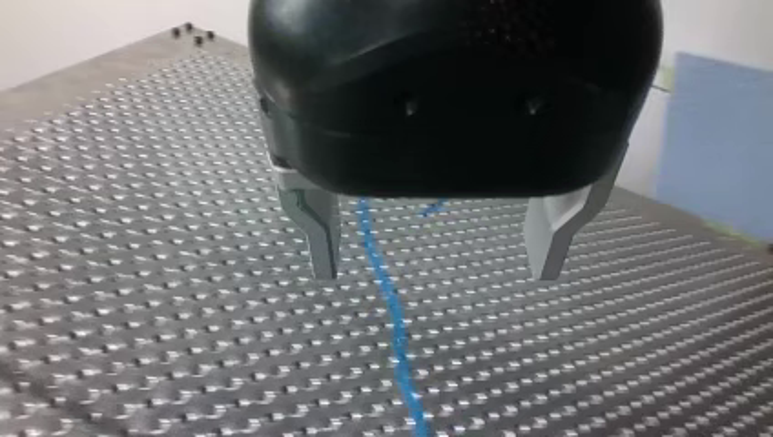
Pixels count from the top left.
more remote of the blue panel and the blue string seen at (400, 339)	blue panel
